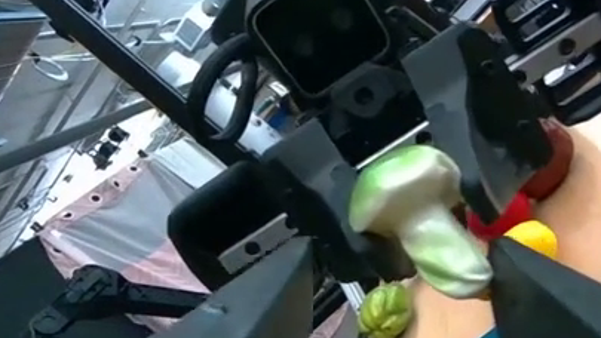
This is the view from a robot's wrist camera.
### Which has the larger distance to the camera, the surface at (324, 52) or the surface at (238, 280)?
The surface at (324, 52) sits farther back.

### Is the surface at (227, 181) nearer to the point the photo was taken from than the surface at (242, 295)?
no

### Compare the depth of the surface at (67, 267) and the surface at (588, 49); which is closer to the camera?
The surface at (588, 49) is closer to the camera.

